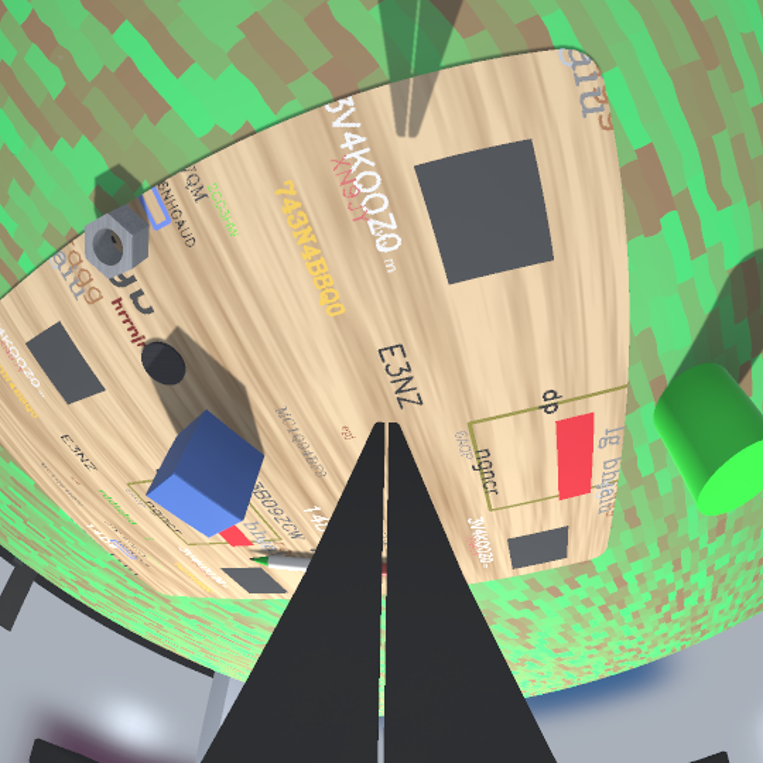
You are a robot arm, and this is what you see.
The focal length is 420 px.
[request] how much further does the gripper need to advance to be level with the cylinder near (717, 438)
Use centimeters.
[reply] 1.6 cm
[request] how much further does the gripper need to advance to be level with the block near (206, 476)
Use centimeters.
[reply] 3.3 cm
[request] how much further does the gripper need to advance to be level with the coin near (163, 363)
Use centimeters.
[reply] 6.6 cm
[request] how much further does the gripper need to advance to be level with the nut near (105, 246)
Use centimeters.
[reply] 5.9 cm
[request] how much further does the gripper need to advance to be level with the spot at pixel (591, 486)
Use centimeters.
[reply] 6.4 cm
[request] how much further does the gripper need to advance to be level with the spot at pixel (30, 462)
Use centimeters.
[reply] 7.8 cm
